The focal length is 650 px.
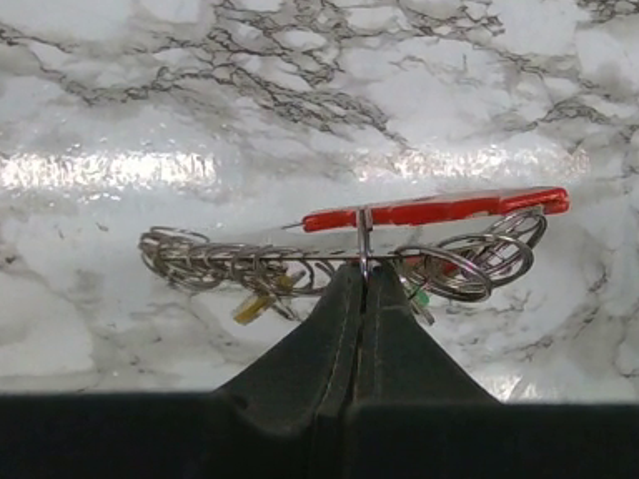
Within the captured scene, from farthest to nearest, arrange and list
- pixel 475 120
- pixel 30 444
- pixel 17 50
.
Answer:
1. pixel 475 120
2. pixel 17 50
3. pixel 30 444

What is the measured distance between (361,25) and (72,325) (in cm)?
20.6

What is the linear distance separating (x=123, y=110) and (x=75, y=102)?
0.84 inches

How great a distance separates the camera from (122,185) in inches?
12.62

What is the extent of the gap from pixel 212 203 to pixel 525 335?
0.187m

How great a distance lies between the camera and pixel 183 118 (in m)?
0.325

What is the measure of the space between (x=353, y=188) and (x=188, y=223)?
3.33 inches

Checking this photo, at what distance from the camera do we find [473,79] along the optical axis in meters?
0.354

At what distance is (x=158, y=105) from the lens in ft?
1.058

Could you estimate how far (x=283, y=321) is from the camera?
33.8 cm

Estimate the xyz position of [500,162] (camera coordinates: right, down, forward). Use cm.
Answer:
(10.2, -4.4, 35.9)

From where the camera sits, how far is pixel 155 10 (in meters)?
0.321

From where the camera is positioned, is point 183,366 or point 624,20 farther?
point 624,20

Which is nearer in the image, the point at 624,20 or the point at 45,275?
the point at 45,275

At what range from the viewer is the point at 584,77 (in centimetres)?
36.8

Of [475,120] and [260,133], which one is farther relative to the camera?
[475,120]

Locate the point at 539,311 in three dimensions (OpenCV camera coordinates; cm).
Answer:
(12.7, 4.2, 36.6)

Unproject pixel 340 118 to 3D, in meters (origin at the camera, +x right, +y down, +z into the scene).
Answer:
(0.011, -0.063, 0.340)

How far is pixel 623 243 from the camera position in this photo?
376 millimetres

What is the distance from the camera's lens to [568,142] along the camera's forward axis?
36.7cm

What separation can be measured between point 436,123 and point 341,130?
0.054 meters

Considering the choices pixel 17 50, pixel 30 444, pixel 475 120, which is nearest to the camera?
pixel 30 444

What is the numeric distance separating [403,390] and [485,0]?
0.326m
